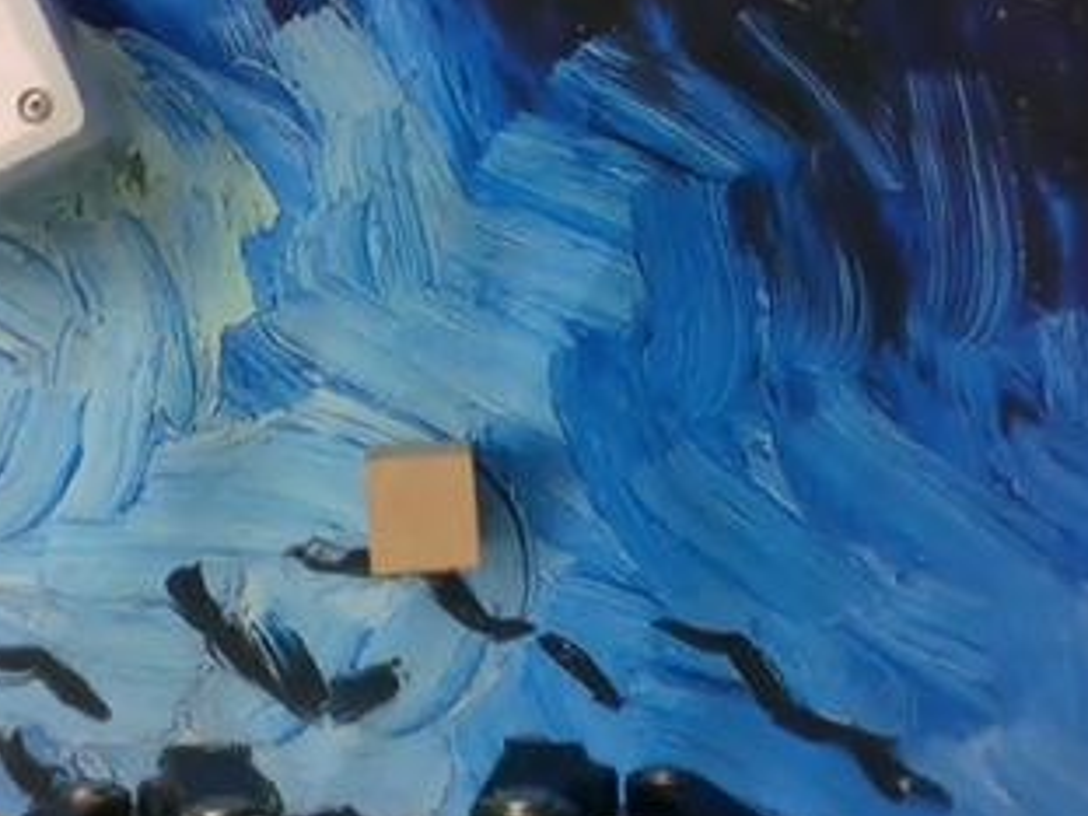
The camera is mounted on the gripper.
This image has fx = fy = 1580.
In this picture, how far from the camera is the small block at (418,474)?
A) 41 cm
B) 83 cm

A

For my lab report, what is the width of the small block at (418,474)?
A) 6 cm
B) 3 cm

B

